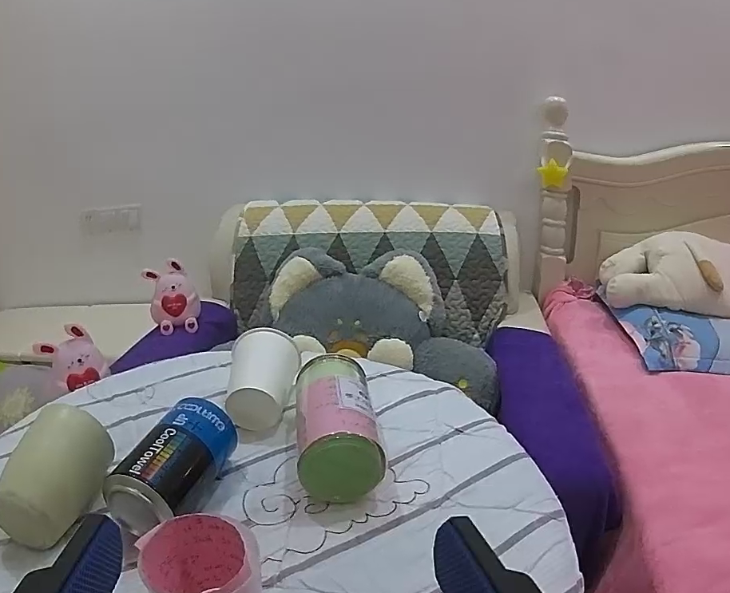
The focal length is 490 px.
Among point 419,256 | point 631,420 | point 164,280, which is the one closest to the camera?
point 631,420

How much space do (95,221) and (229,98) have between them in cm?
61.0

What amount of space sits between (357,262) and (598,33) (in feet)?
2.955

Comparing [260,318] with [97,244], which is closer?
[260,318]

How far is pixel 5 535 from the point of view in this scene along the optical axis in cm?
27.4

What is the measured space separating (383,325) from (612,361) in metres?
0.481

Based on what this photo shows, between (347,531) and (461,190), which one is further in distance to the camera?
(461,190)

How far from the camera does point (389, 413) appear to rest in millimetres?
464

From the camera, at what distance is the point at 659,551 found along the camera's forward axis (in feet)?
1.524

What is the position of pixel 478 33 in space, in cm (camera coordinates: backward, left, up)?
(-109.7, -30.6, 67.2)

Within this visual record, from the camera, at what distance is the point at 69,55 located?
1.216 m

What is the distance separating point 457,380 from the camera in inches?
35.69

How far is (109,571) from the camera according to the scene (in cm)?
8.8

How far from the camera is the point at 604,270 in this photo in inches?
44.63

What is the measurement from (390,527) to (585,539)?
42.4 cm

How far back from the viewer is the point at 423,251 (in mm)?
1142

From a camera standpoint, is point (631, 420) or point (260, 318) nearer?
point (631, 420)

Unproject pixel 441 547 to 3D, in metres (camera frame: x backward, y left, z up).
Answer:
(-0.105, -0.020, -0.058)

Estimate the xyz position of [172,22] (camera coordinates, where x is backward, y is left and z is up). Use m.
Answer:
(-1.164, 0.485, 0.805)

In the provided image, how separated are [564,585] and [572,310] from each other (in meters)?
0.965

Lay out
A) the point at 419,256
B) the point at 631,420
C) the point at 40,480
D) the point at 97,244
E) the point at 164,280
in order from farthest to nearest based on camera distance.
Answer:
the point at 97,244 → the point at 419,256 → the point at 164,280 → the point at 631,420 → the point at 40,480

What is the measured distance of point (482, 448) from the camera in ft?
1.351

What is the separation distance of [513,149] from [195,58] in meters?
0.870
